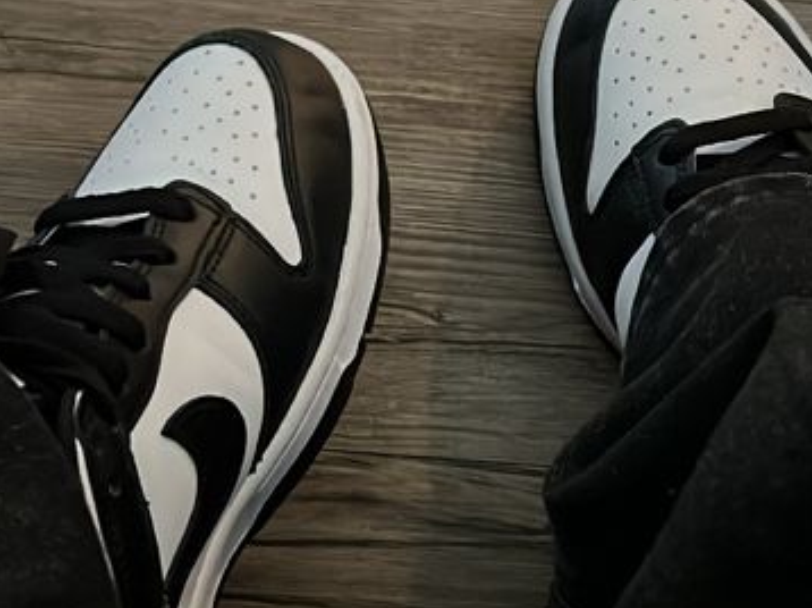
Please tell me the depth of the black outsole at <230, 568> as seen from the camera.

784 mm

How far is the black outsole at <230, 568> to the pair of sneakers at <293, 268>?

95 mm

Estimate how far from the lens the white midsole at <252, 502> is.

774 mm

How far into the scene is the black shoelace at <66, 291>, counting from the camera?

746 mm

Tell me the distance from the viewpoint to the pair of sneakers at <293, 268>.

792 mm

Find the depth of the point at <146, 159>.

799 mm

Checking: how far is the white toe panel at <688, 64> from my camera right now?

804 mm

